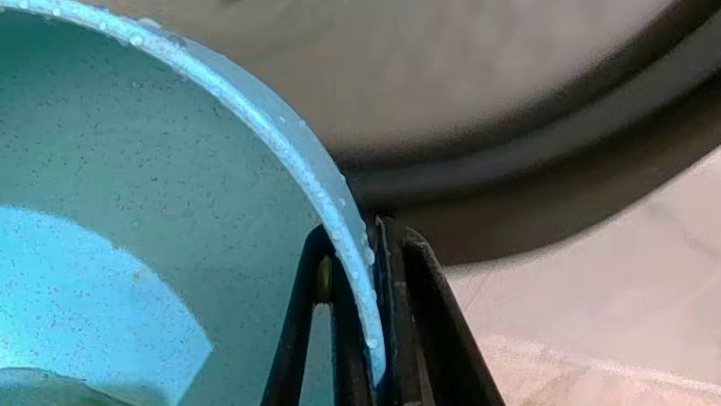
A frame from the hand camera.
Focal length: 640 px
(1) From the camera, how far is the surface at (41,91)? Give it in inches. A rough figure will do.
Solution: about 5 inches
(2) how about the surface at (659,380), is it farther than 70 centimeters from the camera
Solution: no
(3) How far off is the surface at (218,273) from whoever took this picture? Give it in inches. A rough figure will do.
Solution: about 6 inches
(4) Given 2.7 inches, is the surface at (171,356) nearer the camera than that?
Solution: no
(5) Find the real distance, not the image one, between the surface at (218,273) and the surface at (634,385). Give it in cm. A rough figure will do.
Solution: about 39 centimeters
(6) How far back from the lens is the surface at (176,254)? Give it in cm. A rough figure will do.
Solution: about 16 centimeters
